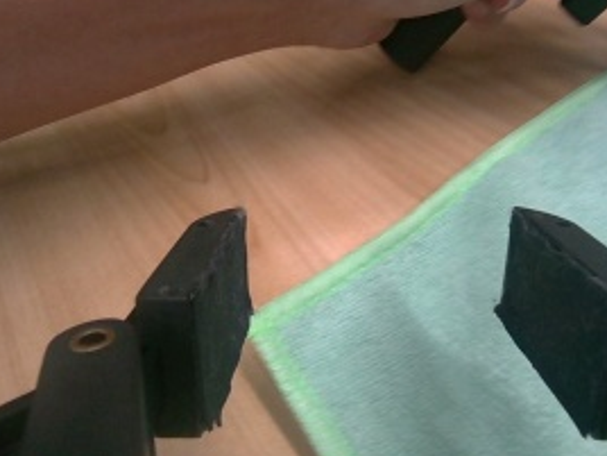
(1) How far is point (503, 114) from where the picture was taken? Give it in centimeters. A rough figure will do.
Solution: 19 centimeters
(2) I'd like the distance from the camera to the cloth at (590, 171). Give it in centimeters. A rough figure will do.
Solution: 17 centimeters
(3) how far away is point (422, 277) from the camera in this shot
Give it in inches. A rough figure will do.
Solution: 6 inches
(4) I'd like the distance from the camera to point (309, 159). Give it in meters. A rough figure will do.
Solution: 0.19 meters
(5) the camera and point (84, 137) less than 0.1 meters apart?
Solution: no
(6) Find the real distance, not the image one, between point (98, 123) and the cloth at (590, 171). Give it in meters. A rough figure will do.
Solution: 0.20 meters
